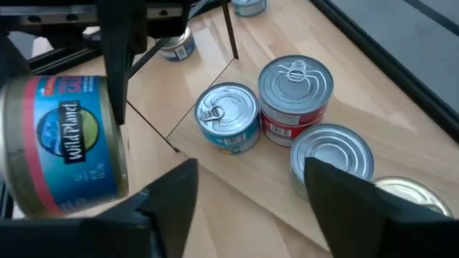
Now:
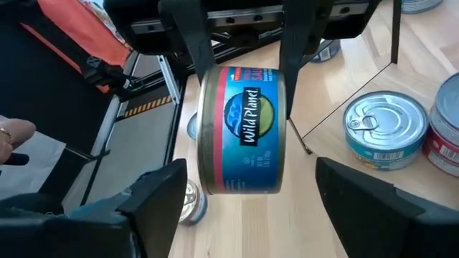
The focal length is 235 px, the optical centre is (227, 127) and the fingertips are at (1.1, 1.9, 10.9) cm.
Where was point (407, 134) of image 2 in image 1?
[246, 118]
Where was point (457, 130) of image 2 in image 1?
[273, 109]
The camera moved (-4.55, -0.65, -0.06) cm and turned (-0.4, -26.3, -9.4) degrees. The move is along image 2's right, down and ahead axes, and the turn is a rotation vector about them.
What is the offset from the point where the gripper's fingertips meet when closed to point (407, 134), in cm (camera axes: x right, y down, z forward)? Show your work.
In image 1: (246, 118)
Lens distortion: small, but the parallax is too slight for a reliable depth
Depth by eye ≈ 25.3 cm
Right of the camera ≈ 19.7 cm
Down from the camera ≈ 0.7 cm
From the fingertips = (right, down, depth) - fingertips = (19.7, 0.7, 25.3) - (1.1, 1.9, 10.9) = (18.6, -1.2, 14.4) cm
Would closing now pinch that exact spot? no
